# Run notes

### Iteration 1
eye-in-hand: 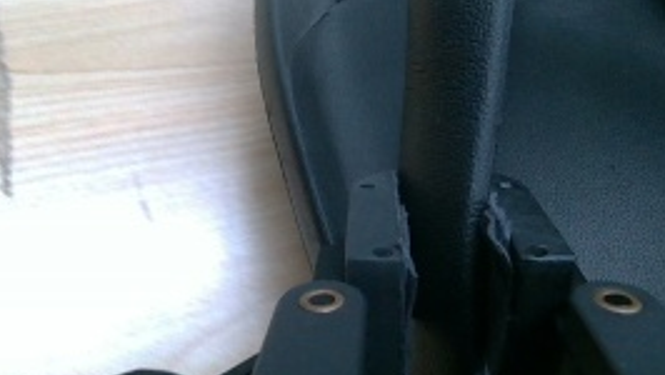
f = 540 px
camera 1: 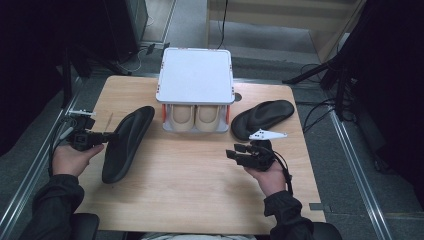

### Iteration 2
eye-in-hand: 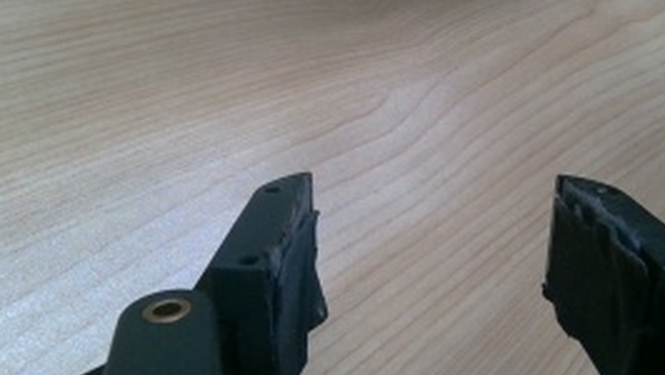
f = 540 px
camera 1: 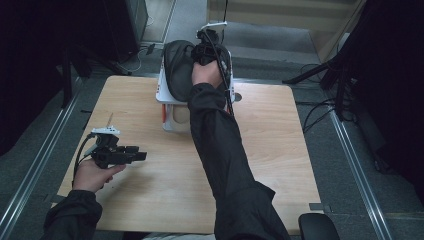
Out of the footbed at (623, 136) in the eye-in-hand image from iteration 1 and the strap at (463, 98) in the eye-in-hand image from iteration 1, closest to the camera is the strap.
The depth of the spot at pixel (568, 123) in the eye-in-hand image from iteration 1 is 19.3 centimetres.
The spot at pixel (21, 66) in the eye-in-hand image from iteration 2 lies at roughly 16.4 centimetres from the camera.
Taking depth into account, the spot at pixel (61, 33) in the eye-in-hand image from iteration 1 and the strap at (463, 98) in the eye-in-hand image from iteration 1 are 14.8 centimetres apart.
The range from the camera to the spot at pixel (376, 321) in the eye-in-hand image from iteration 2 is 16.5 centimetres.
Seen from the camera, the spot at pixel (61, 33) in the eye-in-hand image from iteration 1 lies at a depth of 18.7 centimetres.
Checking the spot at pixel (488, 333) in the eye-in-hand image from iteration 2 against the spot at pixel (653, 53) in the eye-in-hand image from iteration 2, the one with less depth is the spot at pixel (488, 333) in the eye-in-hand image from iteration 2.
